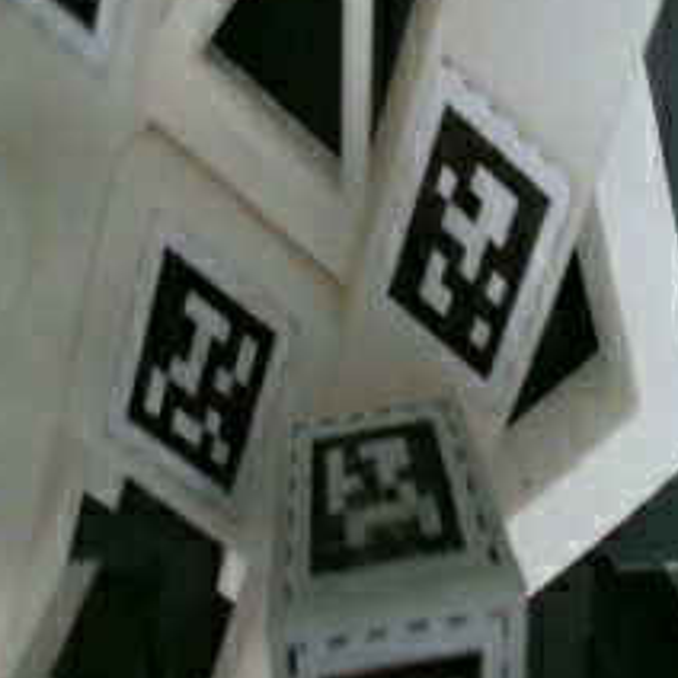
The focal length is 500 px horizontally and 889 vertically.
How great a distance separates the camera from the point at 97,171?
0.081 meters

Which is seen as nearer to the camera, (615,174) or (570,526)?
(615,174)

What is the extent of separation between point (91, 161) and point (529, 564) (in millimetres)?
154

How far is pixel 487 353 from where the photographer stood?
0.085m

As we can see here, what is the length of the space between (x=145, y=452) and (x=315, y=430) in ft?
0.102

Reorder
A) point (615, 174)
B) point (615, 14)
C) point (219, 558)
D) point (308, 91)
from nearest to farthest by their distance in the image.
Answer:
point (615, 14)
point (615, 174)
point (308, 91)
point (219, 558)

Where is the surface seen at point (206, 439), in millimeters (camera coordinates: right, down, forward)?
(-23, 10, 89)

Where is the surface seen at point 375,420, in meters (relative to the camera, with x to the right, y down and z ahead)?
(0.006, 0.007, 0.082)

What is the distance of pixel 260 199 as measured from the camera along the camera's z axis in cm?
8.8

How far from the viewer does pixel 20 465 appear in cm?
9.1

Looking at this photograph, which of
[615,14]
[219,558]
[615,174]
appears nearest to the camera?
[615,14]

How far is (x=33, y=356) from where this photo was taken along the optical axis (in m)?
0.087

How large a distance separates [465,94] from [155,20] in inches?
1.96

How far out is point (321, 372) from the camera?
3.42 inches

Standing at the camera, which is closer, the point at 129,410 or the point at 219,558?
the point at 129,410

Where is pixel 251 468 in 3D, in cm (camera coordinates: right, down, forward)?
(-1.6, 1.3, 9.1)

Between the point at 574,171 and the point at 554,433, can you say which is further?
the point at 554,433

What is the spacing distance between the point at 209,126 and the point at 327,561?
0.046 m

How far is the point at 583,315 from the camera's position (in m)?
0.190

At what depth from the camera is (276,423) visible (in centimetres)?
8.9

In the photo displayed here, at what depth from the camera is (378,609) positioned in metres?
0.060

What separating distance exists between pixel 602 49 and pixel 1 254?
0.314 ft

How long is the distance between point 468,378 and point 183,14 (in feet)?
0.191
